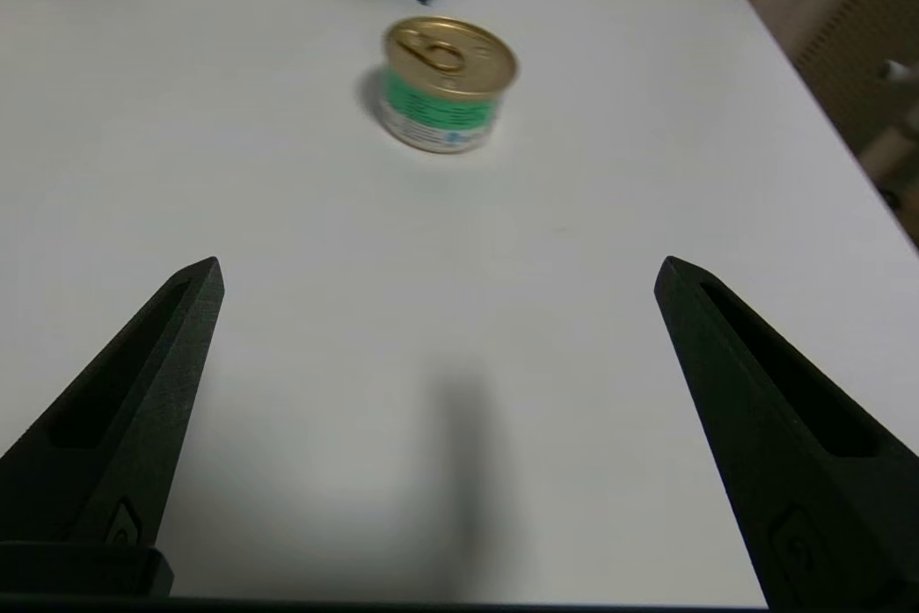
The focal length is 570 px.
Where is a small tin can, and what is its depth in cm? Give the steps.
Position in the image: (451, 64)
Endpoints: (442, 152), (453, 19)
Span in the image = √((453 - 442)² + (152 - 19)²) = 133 px
True span ≈ 7.1 cm
Depth = focal length × true span / span in the image = 570 × 7.1 / 133 = 30.4 cm
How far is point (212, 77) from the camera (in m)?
0.304
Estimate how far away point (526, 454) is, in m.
0.201
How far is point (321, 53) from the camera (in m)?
0.337
